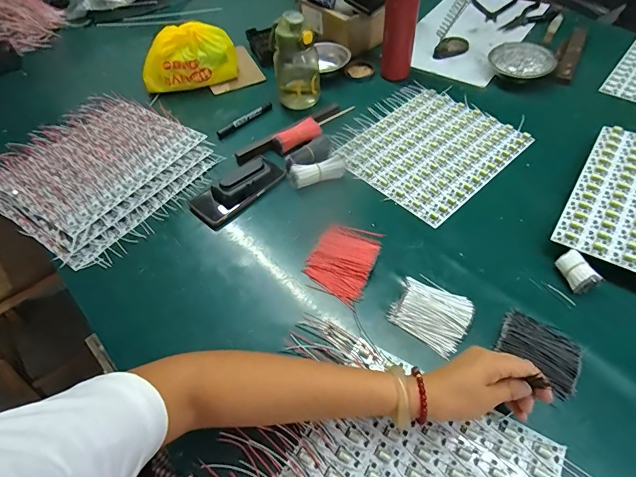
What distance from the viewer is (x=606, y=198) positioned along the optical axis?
56.9 centimetres

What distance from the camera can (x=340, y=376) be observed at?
0.380m

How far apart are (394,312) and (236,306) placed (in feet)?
0.693

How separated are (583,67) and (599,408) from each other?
69.1 centimetres

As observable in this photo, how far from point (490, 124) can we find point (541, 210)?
0.215 m

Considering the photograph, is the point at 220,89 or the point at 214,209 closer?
the point at 214,209

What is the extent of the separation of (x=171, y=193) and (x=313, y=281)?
1.003 ft

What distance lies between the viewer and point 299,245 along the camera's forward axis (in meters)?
0.592

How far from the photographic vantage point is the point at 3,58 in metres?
0.914

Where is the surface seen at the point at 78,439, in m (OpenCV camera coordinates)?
(-0.157, 0.131, 0.249)

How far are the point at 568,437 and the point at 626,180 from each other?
40.0 cm

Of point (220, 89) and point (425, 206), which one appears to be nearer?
point (425, 206)

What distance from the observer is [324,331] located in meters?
0.501

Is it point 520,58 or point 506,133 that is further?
point 520,58

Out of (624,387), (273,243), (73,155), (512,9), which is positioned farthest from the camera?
(512,9)

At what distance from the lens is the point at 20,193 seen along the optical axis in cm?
63.1

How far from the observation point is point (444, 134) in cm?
71.7

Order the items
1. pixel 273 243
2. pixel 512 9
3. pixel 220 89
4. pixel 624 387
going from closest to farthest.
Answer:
pixel 624 387 < pixel 273 243 < pixel 220 89 < pixel 512 9

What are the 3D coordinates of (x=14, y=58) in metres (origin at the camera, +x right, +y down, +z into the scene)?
(-0.745, -0.441, 0.942)

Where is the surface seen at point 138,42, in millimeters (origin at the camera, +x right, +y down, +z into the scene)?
(-515, -563, 1102)

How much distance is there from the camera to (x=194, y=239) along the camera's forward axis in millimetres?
595

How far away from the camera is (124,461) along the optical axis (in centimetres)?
27.0

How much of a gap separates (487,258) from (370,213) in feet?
0.610
